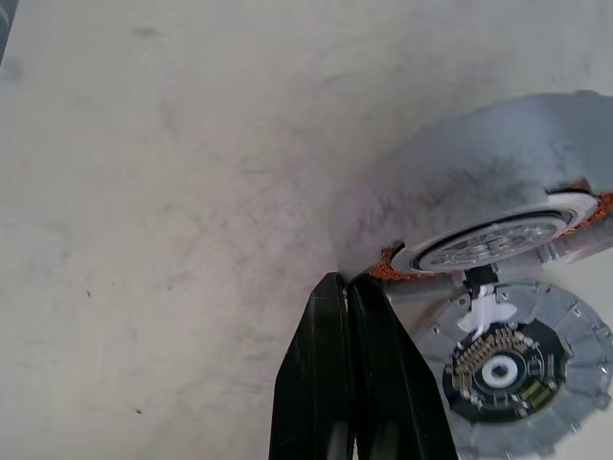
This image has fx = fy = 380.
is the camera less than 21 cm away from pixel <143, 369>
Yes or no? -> Yes
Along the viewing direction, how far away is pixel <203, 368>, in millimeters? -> 140 mm
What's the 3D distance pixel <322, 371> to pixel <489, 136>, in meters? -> 0.048 m
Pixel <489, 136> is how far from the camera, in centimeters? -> 6.0 cm
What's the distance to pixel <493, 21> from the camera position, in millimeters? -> 117 mm
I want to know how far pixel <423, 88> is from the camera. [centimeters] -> 12.1 cm
